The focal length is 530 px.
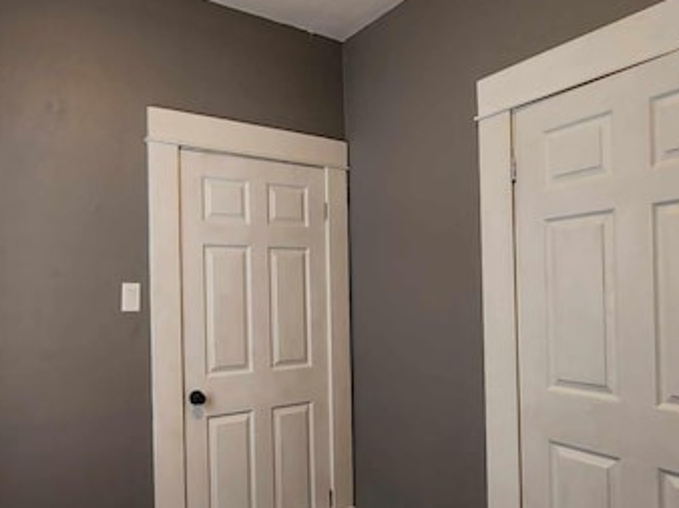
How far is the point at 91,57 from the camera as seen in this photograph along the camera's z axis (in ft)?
6.68

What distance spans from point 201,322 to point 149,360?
0.92 feet

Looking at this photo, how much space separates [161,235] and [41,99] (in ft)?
2.23

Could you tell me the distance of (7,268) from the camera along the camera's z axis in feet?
5.82

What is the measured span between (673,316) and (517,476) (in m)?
0.76

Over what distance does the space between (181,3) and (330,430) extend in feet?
6.86

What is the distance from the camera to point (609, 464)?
1.78 metres

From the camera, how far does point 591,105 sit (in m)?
1.88

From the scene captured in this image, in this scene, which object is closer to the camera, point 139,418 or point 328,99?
point 139,418

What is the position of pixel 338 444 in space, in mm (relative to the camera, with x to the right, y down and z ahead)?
(-25, 962, 2624)

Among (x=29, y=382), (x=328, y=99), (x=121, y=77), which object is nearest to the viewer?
(x=29, y=382)

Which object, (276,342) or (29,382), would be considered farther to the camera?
(276,342)

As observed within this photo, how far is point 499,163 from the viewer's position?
6.91 feet

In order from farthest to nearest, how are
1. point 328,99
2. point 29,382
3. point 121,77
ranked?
point 328,99
point 121,77
point 29,382

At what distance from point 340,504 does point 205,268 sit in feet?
4.50

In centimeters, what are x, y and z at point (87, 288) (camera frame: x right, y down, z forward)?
(-99, 14, 195)

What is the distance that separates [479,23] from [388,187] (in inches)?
29.3

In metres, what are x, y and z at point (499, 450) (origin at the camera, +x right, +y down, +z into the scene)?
(0.57, 0.74, 2.05)

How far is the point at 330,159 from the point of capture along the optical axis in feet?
8.92

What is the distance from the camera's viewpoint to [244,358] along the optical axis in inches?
92.5

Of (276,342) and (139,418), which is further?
(276,342)

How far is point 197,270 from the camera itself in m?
2.23

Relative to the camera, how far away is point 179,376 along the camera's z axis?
2.13 meters
